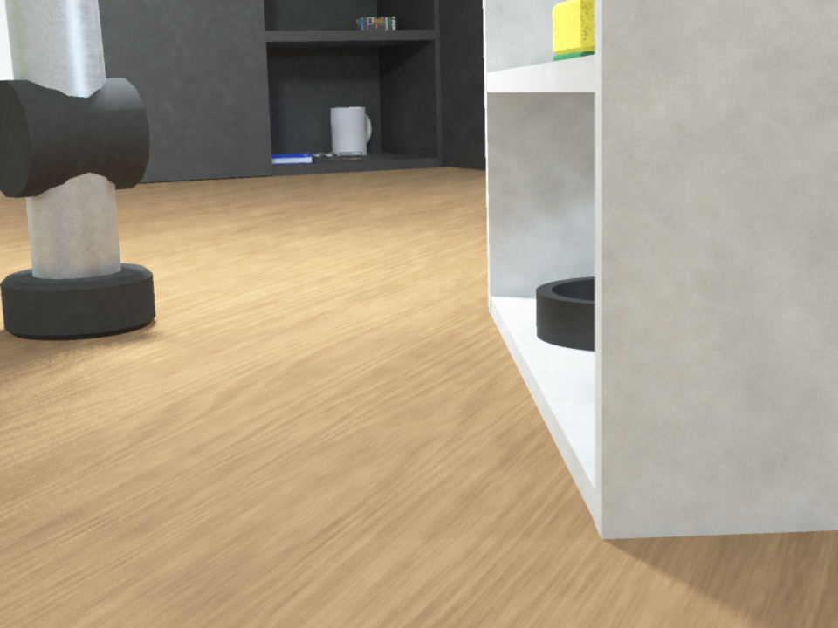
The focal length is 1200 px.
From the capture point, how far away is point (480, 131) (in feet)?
6.783

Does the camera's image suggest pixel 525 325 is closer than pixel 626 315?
No

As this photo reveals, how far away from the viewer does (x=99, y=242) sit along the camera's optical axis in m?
0.730

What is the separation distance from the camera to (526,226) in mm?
751

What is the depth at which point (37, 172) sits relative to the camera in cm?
69.5

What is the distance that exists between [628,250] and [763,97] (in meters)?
0.060

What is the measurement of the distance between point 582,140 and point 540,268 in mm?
83

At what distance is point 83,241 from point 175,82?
4.358ft

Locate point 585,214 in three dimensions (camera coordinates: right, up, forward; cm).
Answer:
(10.4, 6.3, 75.0)

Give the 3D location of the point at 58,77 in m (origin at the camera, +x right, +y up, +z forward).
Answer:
(-0.213, 0.140, 0.705)

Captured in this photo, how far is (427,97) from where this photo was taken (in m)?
2.222

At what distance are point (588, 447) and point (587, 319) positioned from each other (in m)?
0.165

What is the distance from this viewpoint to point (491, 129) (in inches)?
29.09

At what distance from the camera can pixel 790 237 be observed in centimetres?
36.2

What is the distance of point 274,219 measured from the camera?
137.5 centimetres

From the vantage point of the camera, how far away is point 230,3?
200.3cm

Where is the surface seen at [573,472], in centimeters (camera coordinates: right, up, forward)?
(5.6, -5.8, 43.7)

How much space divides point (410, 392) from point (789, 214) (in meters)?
0.247

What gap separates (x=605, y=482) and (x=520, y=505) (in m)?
0.045
